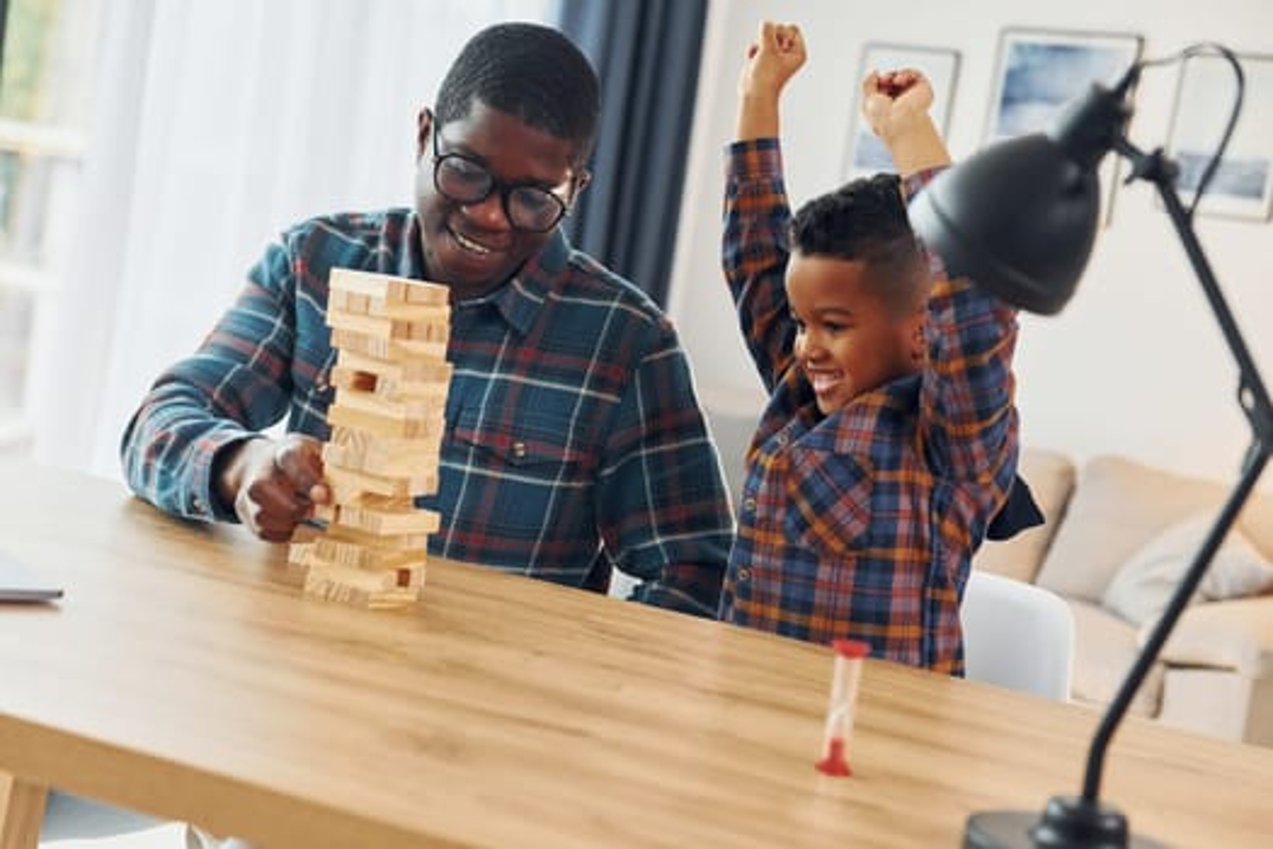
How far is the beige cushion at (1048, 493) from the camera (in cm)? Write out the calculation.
Opposite edges: (1056, 451), (1002, 576)
Physical size ~ 38.5 cm
Size in the image = sqrt((1056 - 1002)**2 + (576 - 451)**2) = 136 px
Focal length ~ 1710 px
Distance from the camera = focal length * physical size / size in the image = 1710 * 38.5 / 136 = 484.1 cm
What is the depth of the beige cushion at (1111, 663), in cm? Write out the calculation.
Opposite edges: (1100, 608), (1100, 709)
Physical size ~ 23.7 cm
Size in the image = 709 - 608 = 101 px
Distance from the camera = focal length * physical size / size in the image = 1710 * 23.7 / 101 = 401.3 cm
